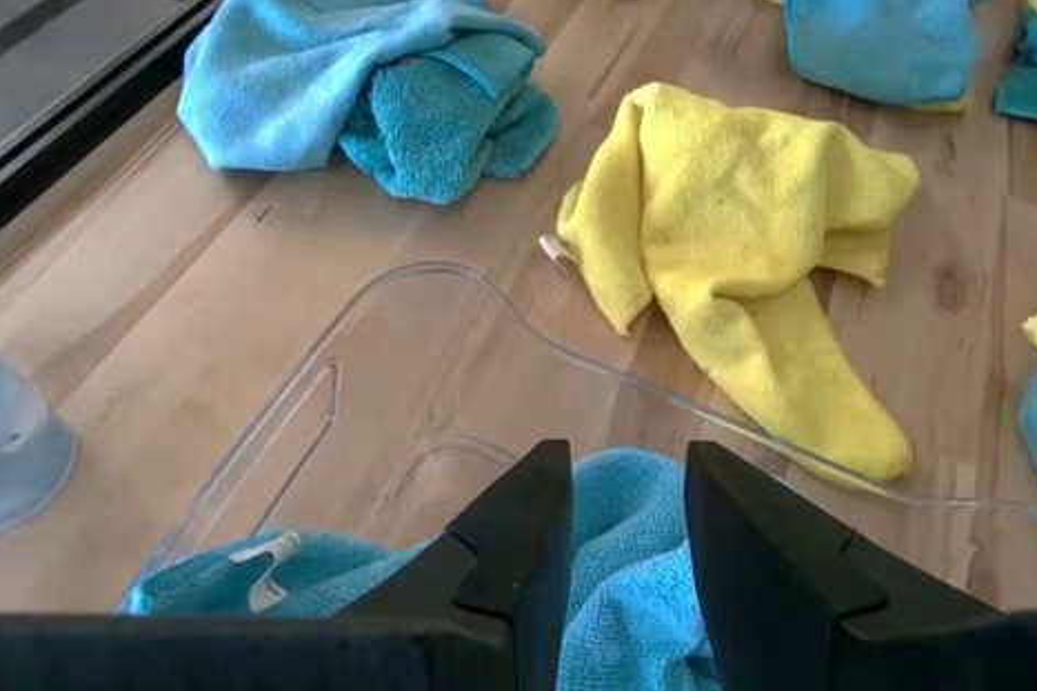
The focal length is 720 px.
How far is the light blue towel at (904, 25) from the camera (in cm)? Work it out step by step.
Real size ≈ 12.1 cm
Endpoints: (787, 25), (971, 25)
Apparent size = 971 - 787 = 184 px
Depth = focal length * real size / apparent size = 720 * 12.1 / 184 = 47.3 cm
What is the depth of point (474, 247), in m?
0.390
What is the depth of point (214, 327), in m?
0.346
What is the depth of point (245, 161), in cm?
38.0
